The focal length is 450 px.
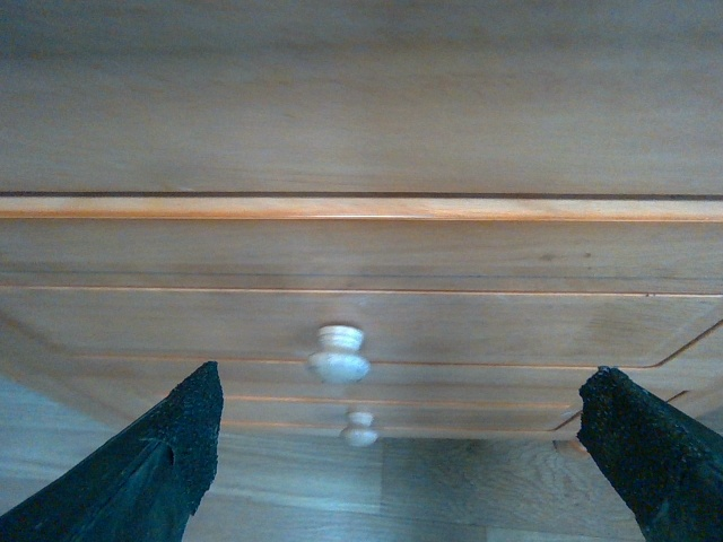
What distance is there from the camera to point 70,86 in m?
0.09

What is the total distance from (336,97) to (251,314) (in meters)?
0.10

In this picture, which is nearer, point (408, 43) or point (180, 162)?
point (408, 43)

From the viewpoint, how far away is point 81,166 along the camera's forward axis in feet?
0.38

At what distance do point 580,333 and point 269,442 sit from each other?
0.39 meters

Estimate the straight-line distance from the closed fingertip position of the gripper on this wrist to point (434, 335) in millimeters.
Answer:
86

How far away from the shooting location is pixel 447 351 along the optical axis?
19.7cm

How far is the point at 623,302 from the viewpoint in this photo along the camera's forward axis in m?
0.15

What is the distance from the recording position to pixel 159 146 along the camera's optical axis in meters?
0.11

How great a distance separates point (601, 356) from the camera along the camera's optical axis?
7.65 inches

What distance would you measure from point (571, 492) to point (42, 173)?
1.639 ft

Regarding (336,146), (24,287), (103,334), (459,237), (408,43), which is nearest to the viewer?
(408,43)

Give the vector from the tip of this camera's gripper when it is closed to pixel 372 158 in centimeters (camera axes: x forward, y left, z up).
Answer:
(0.7, 0.5, 5.1)

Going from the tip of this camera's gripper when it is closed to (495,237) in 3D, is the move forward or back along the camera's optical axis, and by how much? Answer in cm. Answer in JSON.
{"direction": "forward", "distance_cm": 2.4}

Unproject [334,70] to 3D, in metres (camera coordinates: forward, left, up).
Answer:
(0.087, 0.005, 0.040)

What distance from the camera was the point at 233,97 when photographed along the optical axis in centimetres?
9.4

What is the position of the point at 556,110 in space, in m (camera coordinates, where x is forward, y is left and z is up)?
(0.093, -0.041, 0.035)

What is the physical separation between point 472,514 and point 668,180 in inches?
16.49

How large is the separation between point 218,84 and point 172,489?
77mm

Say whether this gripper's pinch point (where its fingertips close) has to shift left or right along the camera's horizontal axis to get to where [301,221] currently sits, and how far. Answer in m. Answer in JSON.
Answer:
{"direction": "left", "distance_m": 0.025}

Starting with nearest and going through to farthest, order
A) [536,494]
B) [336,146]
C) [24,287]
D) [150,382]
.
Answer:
[336,146] < [24,287] < [150,382] < [536,494]

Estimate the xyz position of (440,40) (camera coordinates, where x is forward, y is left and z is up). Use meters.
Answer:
(0.081, -0.014, 0.043)

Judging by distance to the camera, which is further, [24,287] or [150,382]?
[150,382]

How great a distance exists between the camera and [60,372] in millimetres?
250

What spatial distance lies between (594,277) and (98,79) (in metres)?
0.14

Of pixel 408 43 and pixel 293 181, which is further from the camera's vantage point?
pixel 293 181

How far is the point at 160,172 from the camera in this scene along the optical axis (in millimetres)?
115
